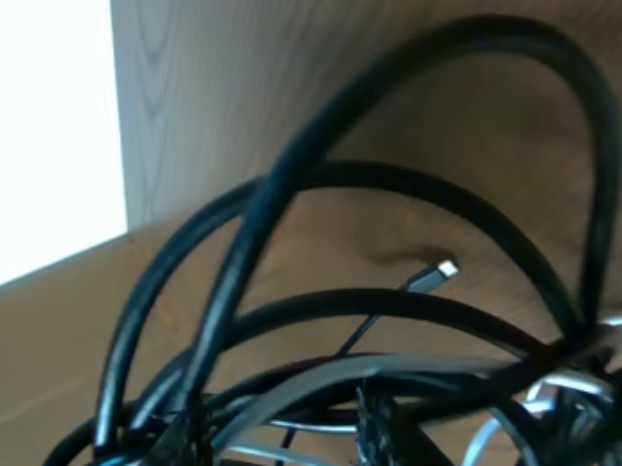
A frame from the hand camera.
Operator: Looking at this photo, what's the depth of point (87, 250), in centimetres?
Robot: 103.8
Operator: Looking at this photo, what's the depth of point (194, 426), in centimetres?
Robot: 8.8
Operator: Looking at this photo, what's the depth of point (357, 66), in centimetres?
Robot: 27.9
Operator: Looking at this photo, what's the depth of point (133, 130), in centimetres?
Robot: 71.2
Operator: Looking at this photo, what's the depth of point (530, 195), in centimetres?
Robot: 22.2
